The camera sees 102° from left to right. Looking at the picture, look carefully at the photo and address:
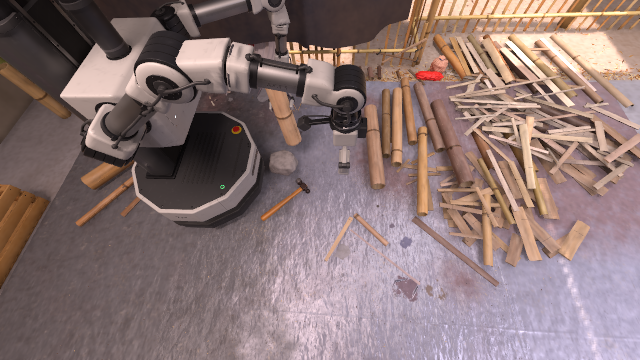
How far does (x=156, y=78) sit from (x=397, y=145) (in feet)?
3.924

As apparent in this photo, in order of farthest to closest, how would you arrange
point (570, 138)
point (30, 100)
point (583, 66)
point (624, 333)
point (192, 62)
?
point (30, 100), point (583, 66), point (570, 138), point (624, 333), point (192, 62)

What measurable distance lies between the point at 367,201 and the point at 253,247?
0.602 m

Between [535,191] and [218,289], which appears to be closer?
[218,289]

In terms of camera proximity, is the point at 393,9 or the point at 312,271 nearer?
the point at 312,271

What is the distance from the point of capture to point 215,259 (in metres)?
1.232

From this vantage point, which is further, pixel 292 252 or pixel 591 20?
pixel 591 20

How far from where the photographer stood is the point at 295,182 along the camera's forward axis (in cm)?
139.9

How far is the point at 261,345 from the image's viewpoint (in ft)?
3.480

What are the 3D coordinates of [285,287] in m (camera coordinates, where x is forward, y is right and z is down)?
(1.158, -0.153, 0.476)

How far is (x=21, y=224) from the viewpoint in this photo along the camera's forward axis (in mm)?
1295

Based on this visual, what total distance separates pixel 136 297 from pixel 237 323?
0.486 m

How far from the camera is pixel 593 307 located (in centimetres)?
106.0

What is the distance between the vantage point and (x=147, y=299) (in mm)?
1166

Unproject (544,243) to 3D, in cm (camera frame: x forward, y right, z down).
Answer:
(116.5, 100.0, 28.3)

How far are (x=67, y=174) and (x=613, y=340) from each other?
2707mm

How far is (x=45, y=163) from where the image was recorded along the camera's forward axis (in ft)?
5.087

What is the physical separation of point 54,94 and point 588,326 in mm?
2000

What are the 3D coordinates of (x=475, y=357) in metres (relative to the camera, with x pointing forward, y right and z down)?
(1.005, 0.597, 0.681)

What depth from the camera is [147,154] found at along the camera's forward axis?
101.3cm

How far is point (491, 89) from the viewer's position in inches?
61.28

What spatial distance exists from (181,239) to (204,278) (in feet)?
0.781

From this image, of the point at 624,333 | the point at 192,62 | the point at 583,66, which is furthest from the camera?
the point at 583,66
